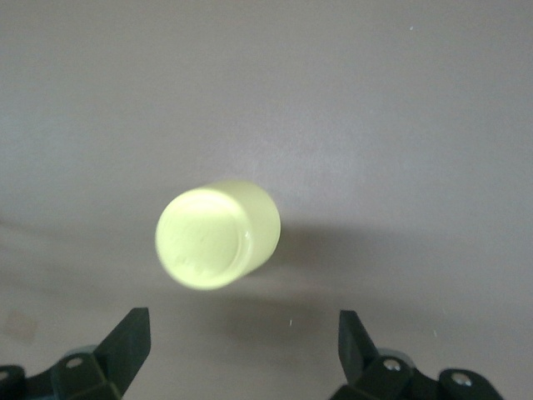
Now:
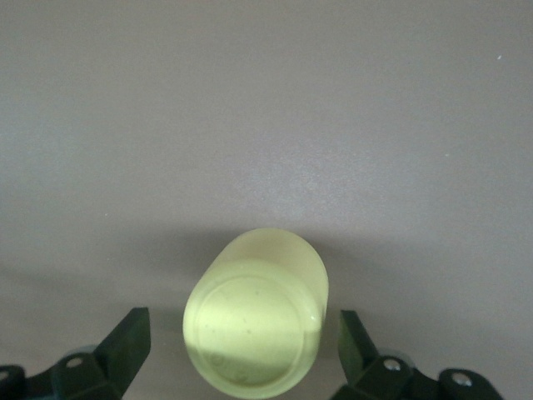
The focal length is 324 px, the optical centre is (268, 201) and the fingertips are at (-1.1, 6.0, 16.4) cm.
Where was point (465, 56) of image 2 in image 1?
[383, 28]
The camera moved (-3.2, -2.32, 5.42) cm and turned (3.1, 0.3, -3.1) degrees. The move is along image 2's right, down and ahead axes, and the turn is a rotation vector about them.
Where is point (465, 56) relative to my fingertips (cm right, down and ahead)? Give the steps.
Same point in image 1: (383, 28)
Lens distortion: small
Corrected for the turn = (383, 28) rotated by (-3.1, -0.3, 3.1) degrees = (387, 56)
Parallax in x = 387 - 465 = -78 px
Pixels from centre = 387 - 268 = 119 px
Depth = (focal length * move right - pixels from centre * move ahead) / parallax = (324 * (-3.2) - 119 * 5.42) / (-78) = (-1036.8 - 644.98) / (-78) = -1681.78 / (-78) = 21.6 cm
Right of the camera ~ 13.3 cm
Down from the camera ~ -9.8 cm
From the fingertips = (right, down, depth) - fingertips = (13.3, -9.8, 21.6) - (-1.1, 6.0, 16.4) = (14.4, -15.8, 5.2) cm
Between the fingers? no
